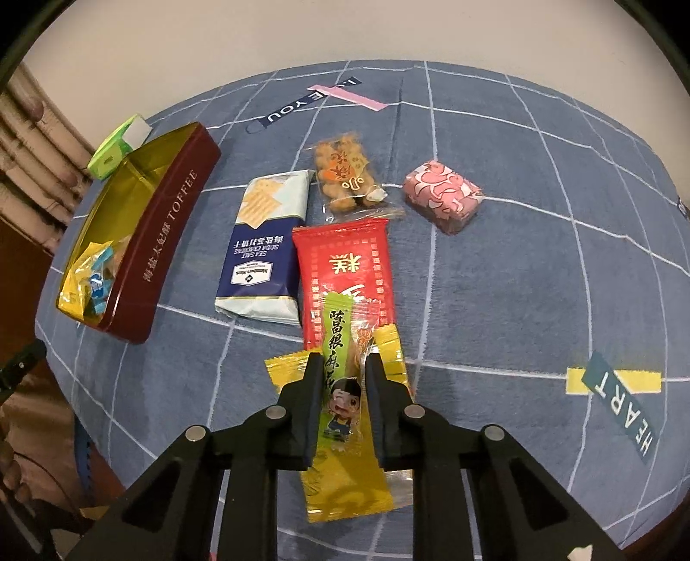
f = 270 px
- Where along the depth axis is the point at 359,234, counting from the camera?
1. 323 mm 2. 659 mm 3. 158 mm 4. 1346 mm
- 3
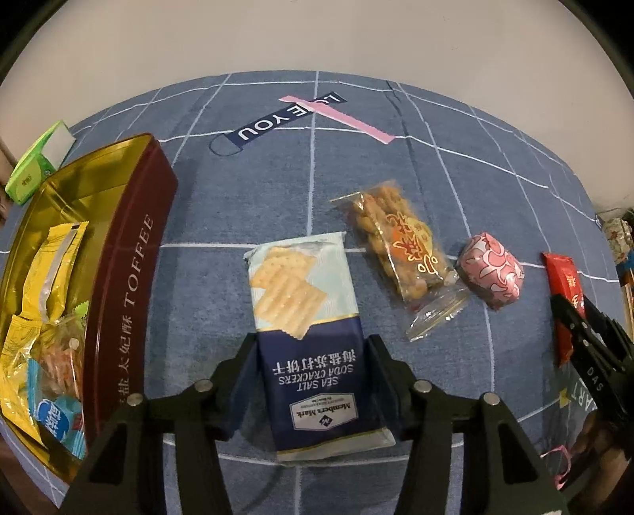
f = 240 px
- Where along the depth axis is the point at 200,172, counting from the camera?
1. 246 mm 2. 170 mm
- 2
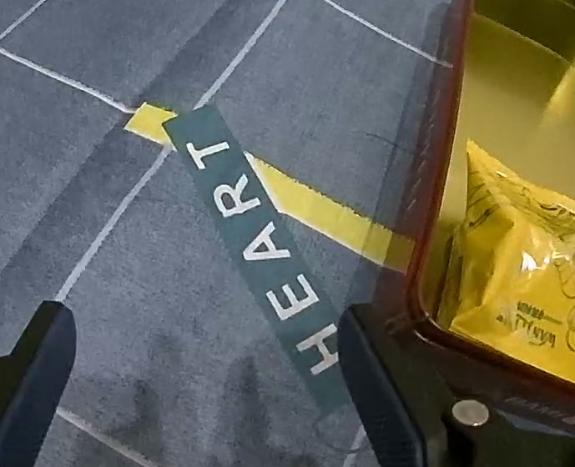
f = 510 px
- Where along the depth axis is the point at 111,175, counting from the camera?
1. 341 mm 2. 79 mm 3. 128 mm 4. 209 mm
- 4
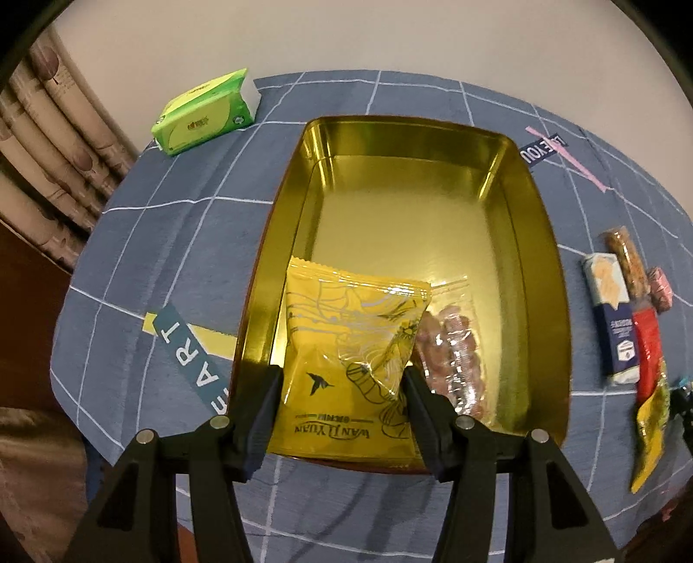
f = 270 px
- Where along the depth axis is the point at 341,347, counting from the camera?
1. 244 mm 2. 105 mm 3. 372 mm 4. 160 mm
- 2
